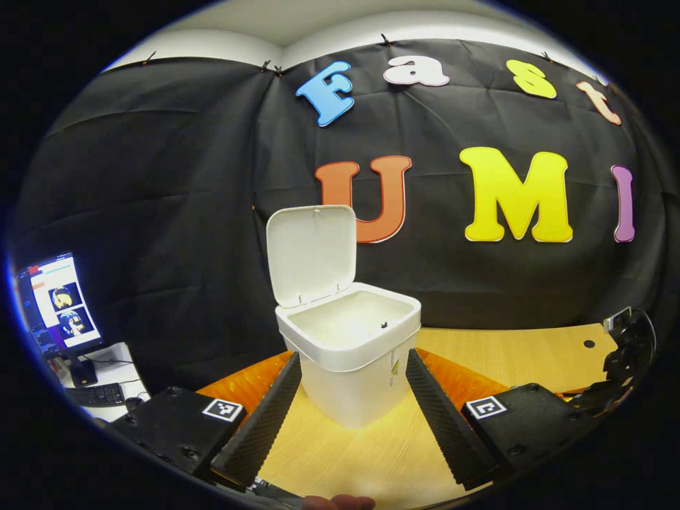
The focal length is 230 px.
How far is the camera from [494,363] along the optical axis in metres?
0.42

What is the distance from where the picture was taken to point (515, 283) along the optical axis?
490 millimetres

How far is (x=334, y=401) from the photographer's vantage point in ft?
0.98

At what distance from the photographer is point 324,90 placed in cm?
62.8

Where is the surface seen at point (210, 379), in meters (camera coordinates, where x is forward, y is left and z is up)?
(0.705, 0.564, -0.586)

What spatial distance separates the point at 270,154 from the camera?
29.25 inches

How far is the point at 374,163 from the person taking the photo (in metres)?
0.62

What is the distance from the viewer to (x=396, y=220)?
2.023ft

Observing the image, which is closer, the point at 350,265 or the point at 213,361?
the point at 350,265

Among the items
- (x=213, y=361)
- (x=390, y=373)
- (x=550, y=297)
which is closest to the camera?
(x=390, y=373)

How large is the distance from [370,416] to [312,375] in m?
0.16

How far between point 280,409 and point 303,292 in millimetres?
314

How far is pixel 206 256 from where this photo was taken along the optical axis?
2.290ft

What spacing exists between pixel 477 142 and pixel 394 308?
537mm

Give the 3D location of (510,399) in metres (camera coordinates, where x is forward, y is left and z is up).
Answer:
(0.053, -0.068, -0.067)

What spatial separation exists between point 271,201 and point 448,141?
2.049 ft

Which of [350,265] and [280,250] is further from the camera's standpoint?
[350,265]

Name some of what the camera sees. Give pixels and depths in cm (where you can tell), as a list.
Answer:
- bin (352, 354): 24.9 cm
- monitor (59, 302)
